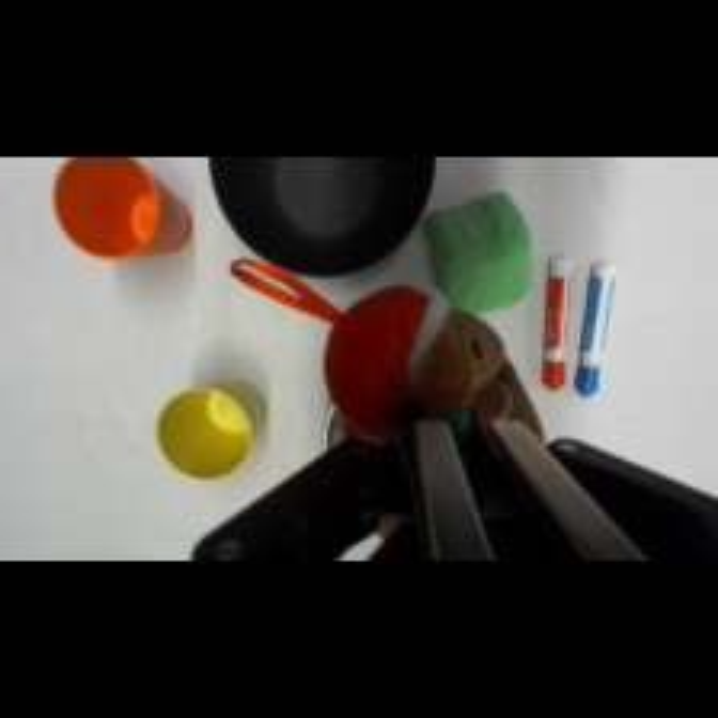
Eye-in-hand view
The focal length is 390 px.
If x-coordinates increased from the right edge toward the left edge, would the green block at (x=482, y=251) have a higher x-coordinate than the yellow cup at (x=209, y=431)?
no
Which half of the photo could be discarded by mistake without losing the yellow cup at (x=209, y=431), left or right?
right
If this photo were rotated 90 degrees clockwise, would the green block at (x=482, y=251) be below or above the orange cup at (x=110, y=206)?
below
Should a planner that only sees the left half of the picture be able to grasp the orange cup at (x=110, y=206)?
yes
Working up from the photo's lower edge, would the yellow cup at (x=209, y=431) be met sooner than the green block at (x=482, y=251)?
yes
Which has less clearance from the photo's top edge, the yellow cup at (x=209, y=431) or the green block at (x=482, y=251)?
the green block
